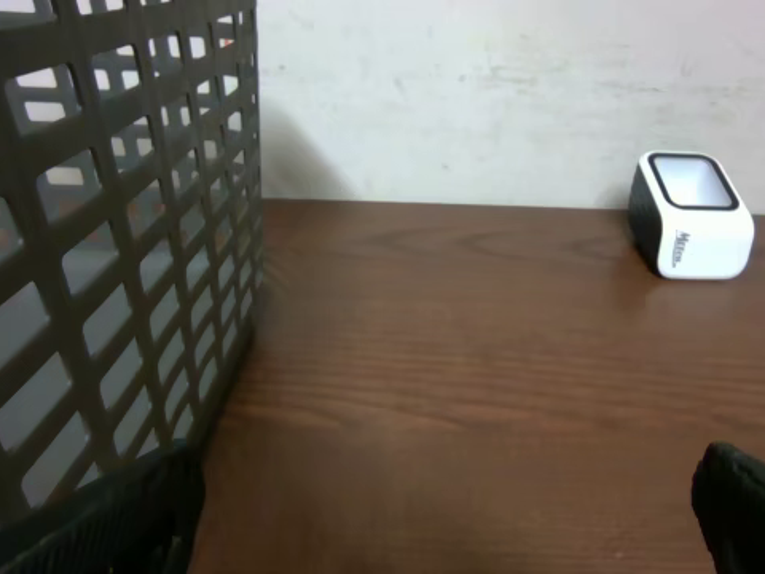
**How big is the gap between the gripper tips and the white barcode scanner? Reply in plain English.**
Distance from the fingertips to the white barcode scanner: 44.4 centimeters.

